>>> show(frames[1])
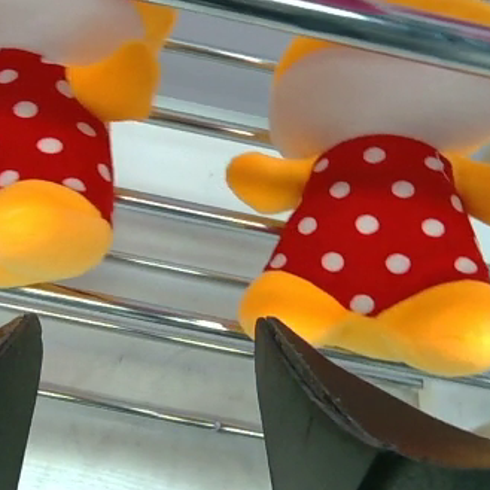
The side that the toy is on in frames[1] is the left.
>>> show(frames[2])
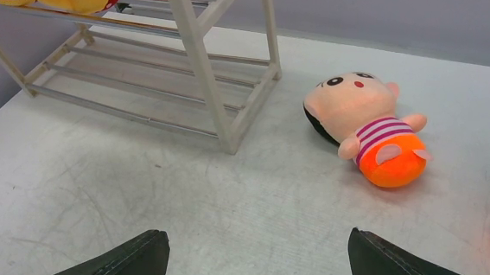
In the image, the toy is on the right.
